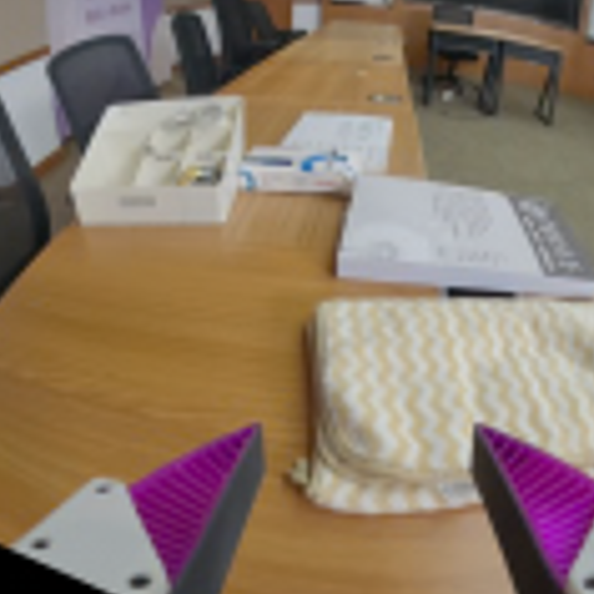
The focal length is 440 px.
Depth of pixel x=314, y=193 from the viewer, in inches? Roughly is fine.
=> around 23 inches
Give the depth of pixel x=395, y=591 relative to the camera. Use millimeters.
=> around 211 millimeters
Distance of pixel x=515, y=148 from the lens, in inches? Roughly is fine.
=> around 110 inches
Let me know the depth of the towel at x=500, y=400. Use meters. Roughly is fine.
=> around 0.29 meters
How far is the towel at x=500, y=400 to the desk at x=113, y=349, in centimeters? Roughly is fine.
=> around 32 centimeters
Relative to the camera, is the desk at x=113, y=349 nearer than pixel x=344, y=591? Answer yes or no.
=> no
